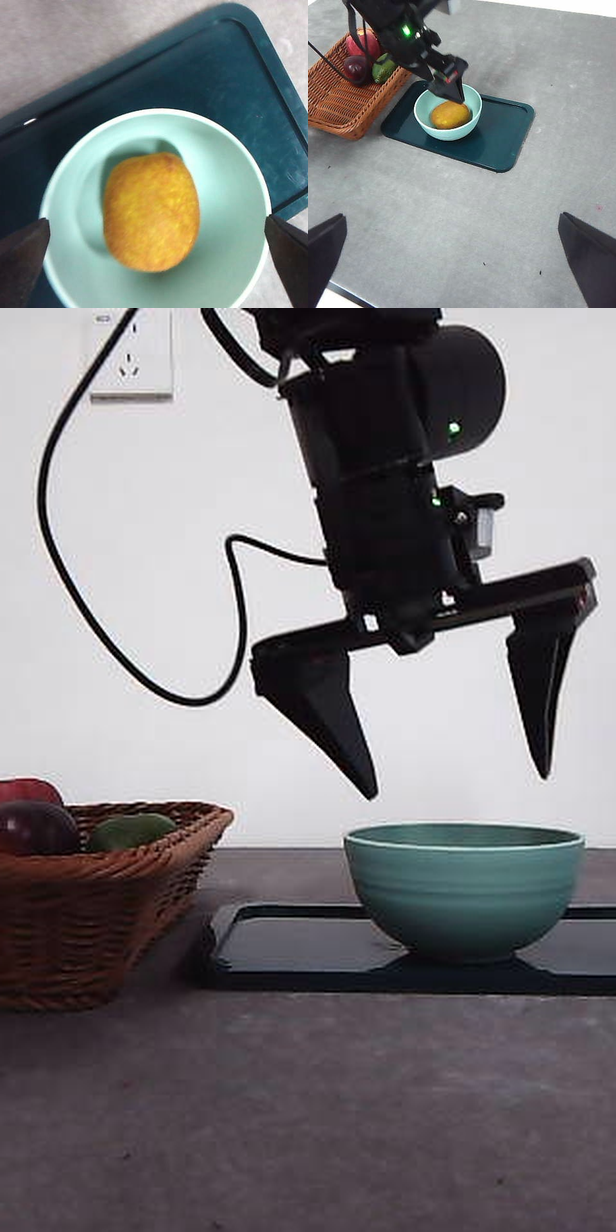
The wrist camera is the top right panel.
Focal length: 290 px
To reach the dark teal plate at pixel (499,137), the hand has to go right.
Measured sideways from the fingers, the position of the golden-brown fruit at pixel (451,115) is 0.2 cm to the left.
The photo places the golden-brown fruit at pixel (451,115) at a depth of 50.5 cm.
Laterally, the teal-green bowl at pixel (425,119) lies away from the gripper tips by 4.9 cm to the left.
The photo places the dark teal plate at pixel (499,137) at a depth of 52.2 cm.
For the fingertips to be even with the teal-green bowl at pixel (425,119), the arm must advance 40.0 cm.
